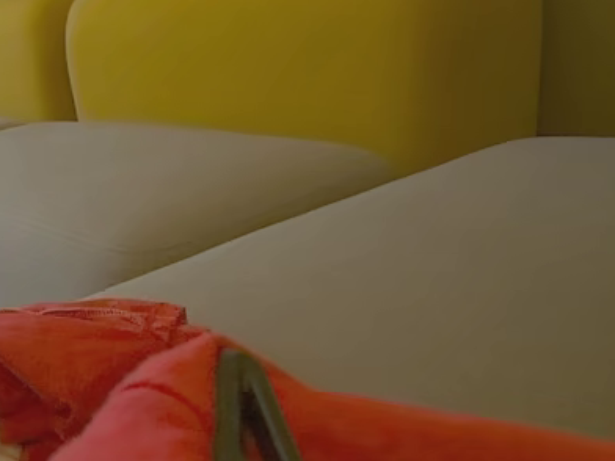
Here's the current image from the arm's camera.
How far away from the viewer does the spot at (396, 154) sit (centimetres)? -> 124.3 centimetres.
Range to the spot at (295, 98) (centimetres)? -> 137.1 centimetres.
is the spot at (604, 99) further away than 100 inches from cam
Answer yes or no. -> No.
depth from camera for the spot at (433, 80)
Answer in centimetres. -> 122.2 centimetres.
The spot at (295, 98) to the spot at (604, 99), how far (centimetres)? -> 50.8 centimetres.
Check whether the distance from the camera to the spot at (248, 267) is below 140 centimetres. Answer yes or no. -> Yes.
